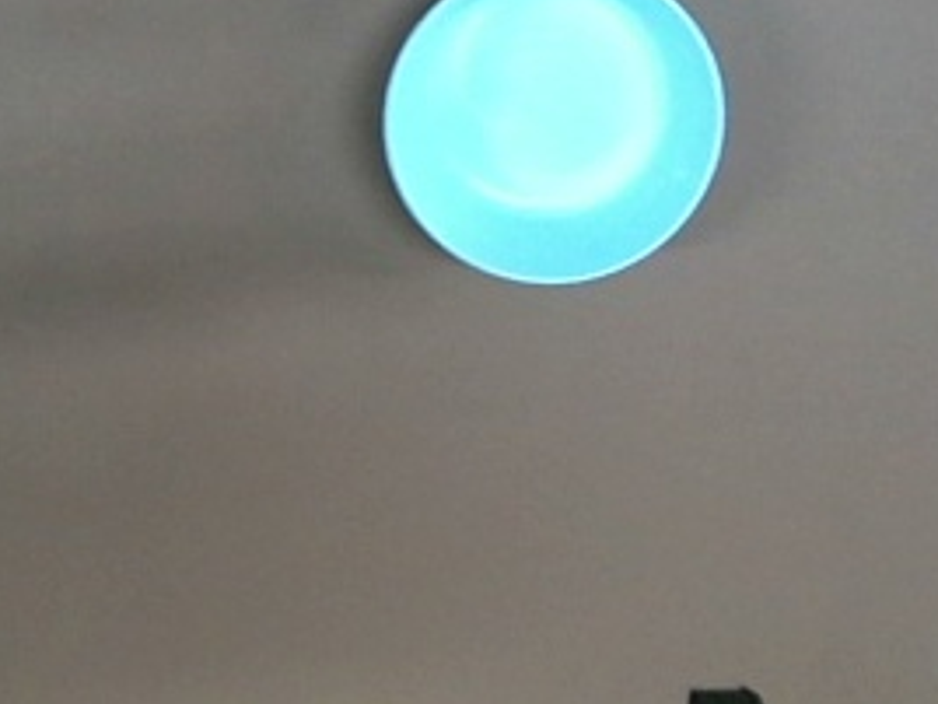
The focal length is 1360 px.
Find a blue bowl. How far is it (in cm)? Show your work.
Position in the image: (554, 92)
Endpoints: (386, 119), (722, 119)
Size in pixels = 722 - 386 = 336 px
Physical size ≈ 12.3 cm
Depth = focal length · physical size / size in pixels = 1360 · 12.3 / 336 = 49.8 cm
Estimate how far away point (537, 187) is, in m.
0.53
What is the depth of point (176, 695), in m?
0.61
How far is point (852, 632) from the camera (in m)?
0.58
